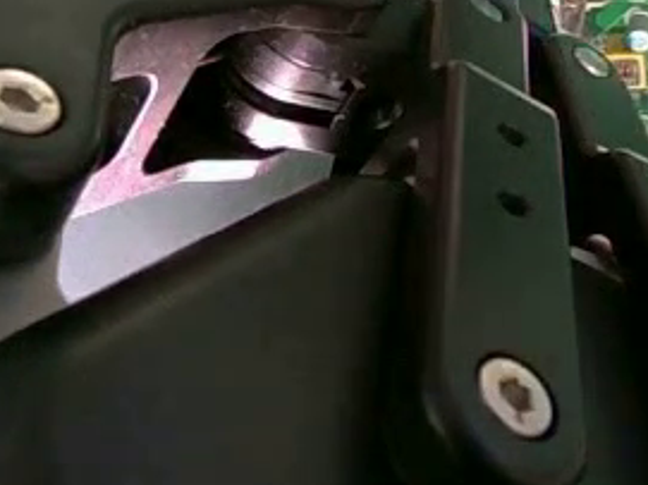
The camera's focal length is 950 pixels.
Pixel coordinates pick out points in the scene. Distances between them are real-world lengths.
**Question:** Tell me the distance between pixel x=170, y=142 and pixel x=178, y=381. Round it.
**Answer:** Best guess: 2 inches.

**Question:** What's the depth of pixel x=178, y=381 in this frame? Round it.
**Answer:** Close to 3 inches.

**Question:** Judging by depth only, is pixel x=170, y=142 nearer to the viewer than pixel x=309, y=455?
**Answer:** No.

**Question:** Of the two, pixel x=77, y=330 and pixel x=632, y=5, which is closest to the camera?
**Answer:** That would be pixel x=77, y=330.

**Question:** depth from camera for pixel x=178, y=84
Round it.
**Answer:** It's 4 inches away.

